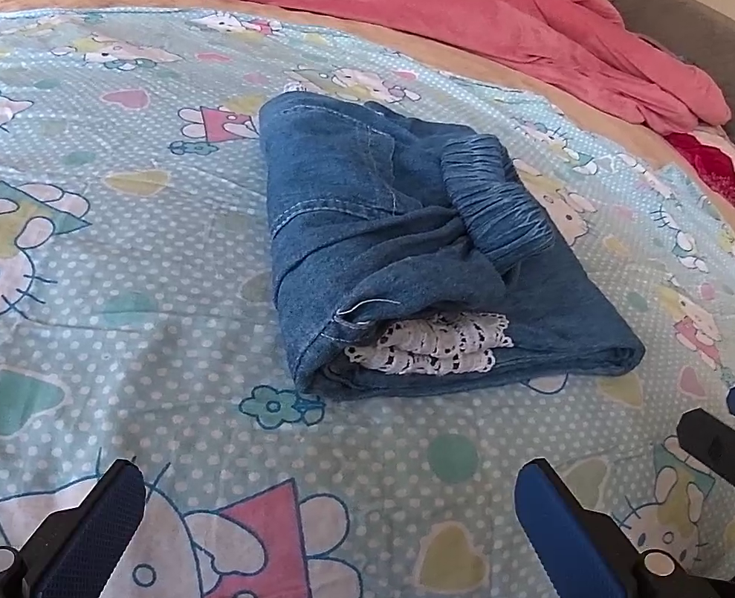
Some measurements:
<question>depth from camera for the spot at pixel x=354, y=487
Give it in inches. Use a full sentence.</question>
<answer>The z-distance from the camera to the spot at pixel x=354, y=487 is 5.8 inches.</answer>
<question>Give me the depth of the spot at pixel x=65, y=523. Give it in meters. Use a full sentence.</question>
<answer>The camera is separated from the spot at pixel x=65, y=523 by 0.069 meters.</answer>
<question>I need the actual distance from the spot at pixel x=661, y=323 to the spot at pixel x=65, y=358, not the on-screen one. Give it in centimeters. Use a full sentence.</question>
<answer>Measured in 3D, the distance from the spot at pixel x=661, y=323 to the spot at pixel x=65, y=358 is 35.6 centimeters.</answer>
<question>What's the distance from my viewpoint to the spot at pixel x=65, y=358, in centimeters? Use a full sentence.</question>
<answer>Measured from the camera, the spot at pixel x=65, y=358 is 13.9 centimeters away.</answer>
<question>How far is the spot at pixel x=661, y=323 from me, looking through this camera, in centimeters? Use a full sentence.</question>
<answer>The spot at pixel x=661, y=323 is at a depth of 28.4 centimeters.</answer>
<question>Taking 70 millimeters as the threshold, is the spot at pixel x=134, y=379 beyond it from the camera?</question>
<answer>Yes</answer>
